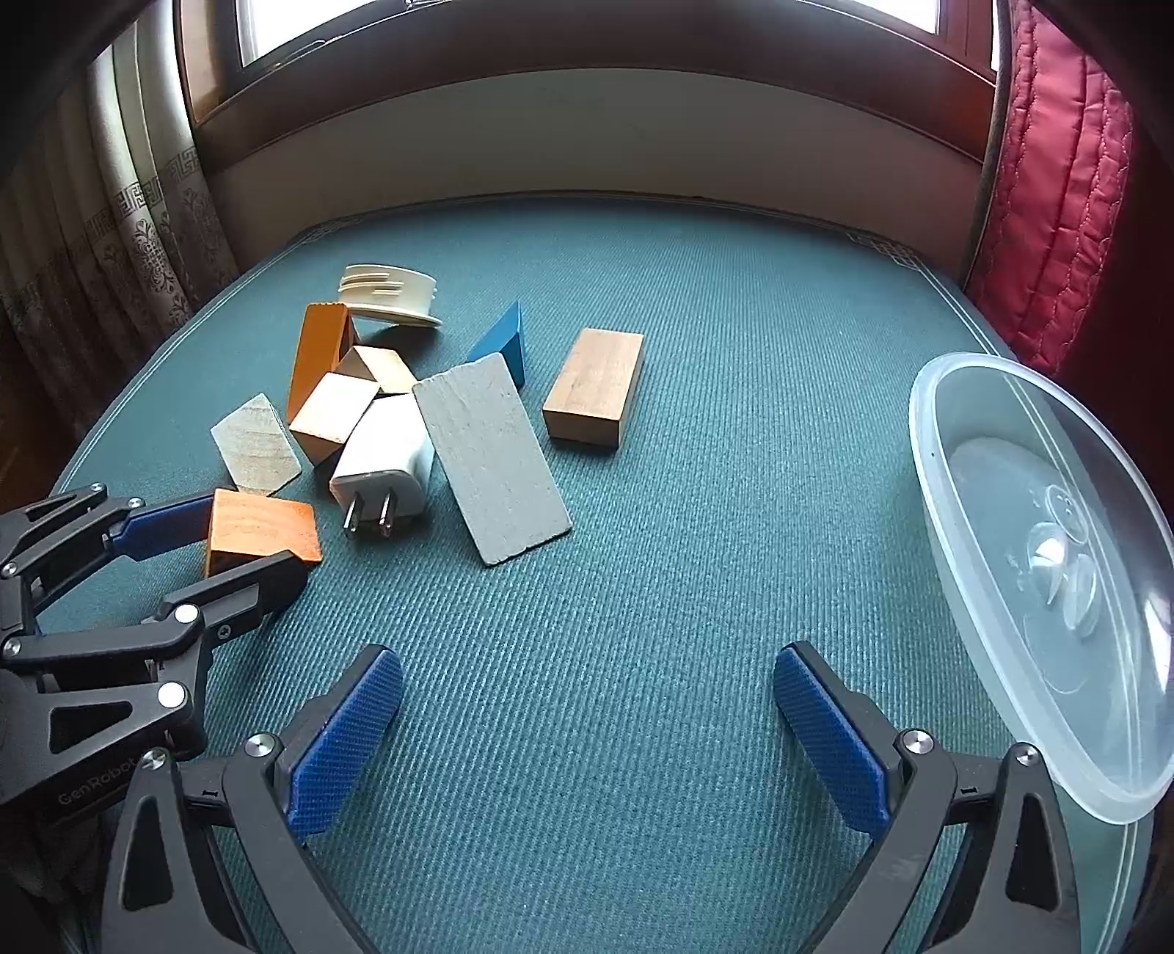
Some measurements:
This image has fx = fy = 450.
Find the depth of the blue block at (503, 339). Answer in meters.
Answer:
The blue block at (503, 339) sits about 0.17 m away.
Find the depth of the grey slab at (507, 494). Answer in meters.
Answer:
The grey slab at (507, 494) sits about 0.13 m away.
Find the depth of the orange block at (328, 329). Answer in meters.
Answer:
The orange block at (328, 329) sits about 0.17 m away.
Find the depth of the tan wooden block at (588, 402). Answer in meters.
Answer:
The tan wooden block at (588, 402) sits about 0.16 m away.
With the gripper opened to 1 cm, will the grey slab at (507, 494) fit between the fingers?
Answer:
Nope
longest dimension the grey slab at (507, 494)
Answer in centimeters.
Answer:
Best guess, 6 cm.
